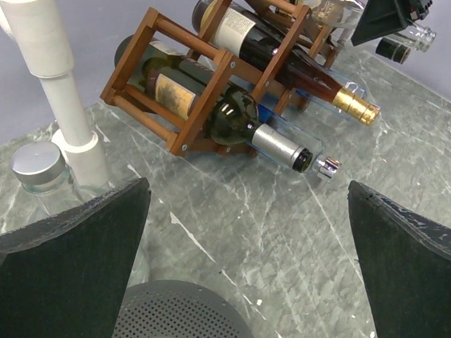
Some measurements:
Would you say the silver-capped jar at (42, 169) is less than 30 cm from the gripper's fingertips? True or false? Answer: True
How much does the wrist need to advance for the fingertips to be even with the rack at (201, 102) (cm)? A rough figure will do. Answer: 19 cm
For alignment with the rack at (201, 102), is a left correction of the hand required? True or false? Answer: True
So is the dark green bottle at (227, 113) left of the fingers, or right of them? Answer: Left
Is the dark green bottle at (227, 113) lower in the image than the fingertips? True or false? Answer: False
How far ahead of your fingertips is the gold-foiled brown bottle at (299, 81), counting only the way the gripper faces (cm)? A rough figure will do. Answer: 32 cm
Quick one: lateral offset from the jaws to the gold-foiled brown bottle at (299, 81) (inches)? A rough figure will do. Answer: Right 2 in
